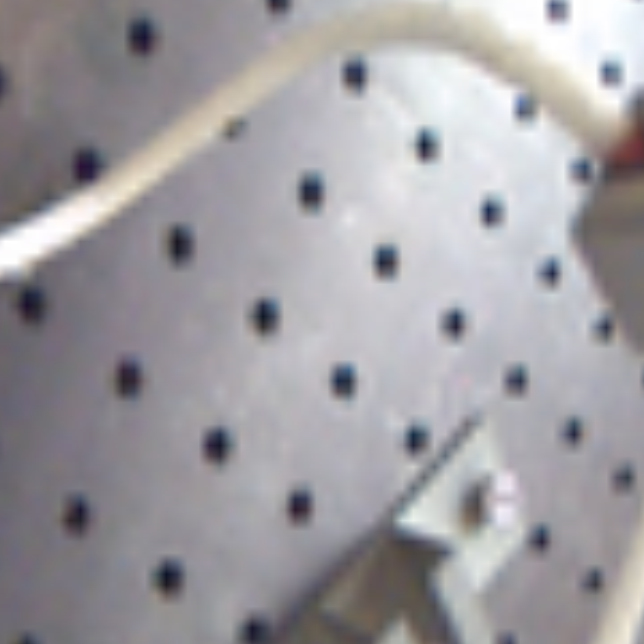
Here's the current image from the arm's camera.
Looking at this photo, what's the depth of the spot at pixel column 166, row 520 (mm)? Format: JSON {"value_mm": 245}
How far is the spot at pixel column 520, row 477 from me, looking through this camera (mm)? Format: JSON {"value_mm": 301}
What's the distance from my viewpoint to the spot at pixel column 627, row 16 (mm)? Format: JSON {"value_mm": 318}
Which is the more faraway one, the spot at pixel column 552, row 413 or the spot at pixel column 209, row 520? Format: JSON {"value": "spot at pixel column 552, row 413"}
